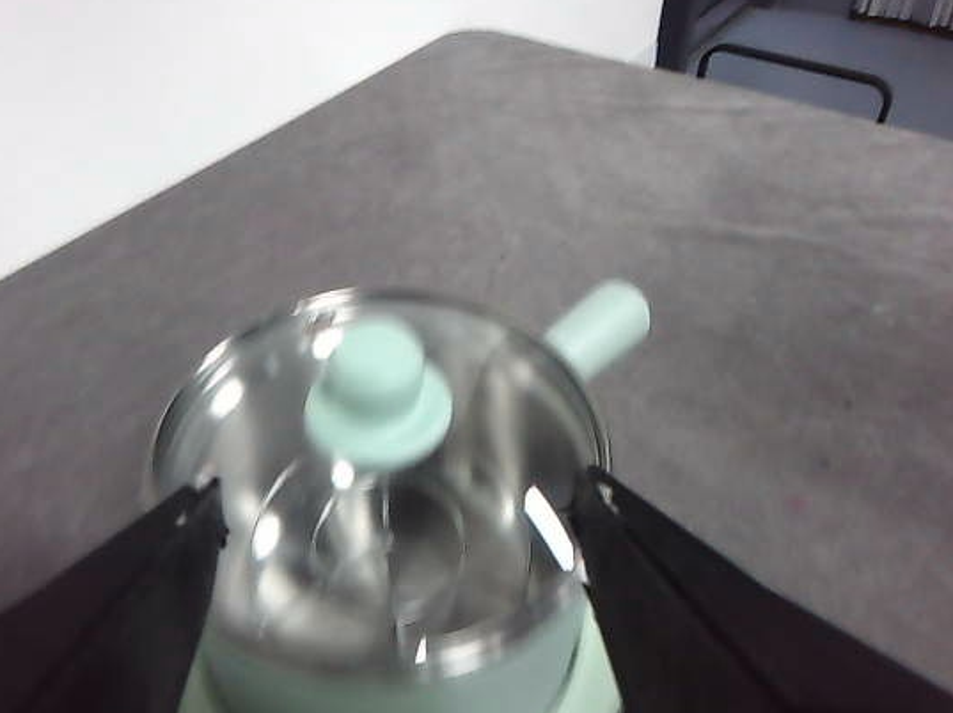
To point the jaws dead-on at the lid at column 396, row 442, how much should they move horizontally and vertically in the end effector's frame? 0.2 centimeters left and 6.1 centimeters down
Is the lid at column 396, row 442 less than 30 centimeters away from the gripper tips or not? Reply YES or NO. YES
